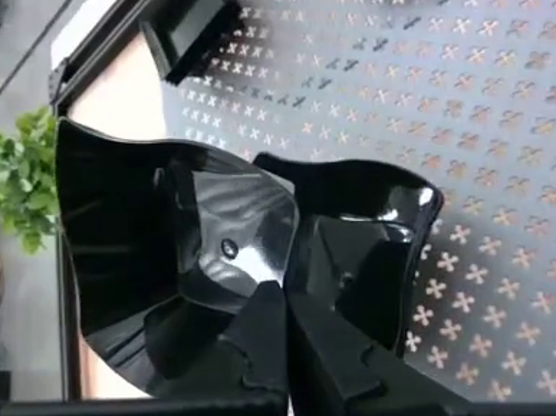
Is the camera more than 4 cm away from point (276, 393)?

yes

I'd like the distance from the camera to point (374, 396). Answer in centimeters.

5.9 cm

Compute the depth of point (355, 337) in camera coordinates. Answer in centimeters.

7.8 cm

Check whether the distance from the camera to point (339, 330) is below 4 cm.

no

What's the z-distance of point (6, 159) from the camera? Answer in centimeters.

59.2 cm

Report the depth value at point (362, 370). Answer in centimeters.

6.6 cm

